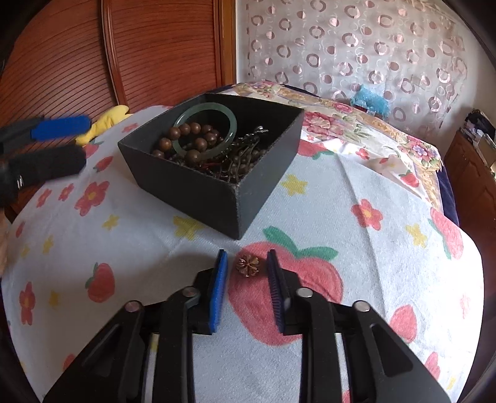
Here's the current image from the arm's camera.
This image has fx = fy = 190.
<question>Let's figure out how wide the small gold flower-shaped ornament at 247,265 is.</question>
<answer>~1.7 centimeters</answer>
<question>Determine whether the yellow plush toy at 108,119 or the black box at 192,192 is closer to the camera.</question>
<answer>The black box</answer>
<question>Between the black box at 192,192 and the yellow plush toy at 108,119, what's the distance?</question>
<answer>~56.7 centimeters</answer>
